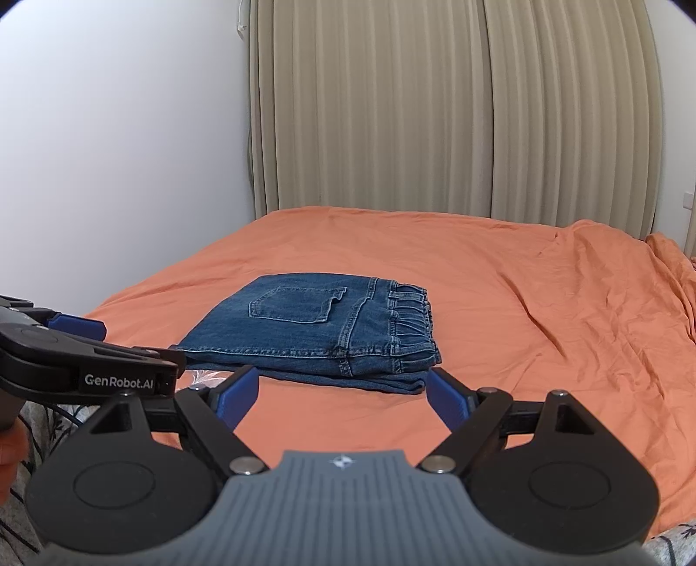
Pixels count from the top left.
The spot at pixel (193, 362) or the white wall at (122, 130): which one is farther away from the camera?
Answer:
white wall at (122, 130)
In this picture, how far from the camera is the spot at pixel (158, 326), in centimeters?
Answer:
44.5
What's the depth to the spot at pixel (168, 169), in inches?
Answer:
44.8
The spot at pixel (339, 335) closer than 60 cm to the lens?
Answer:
Yep
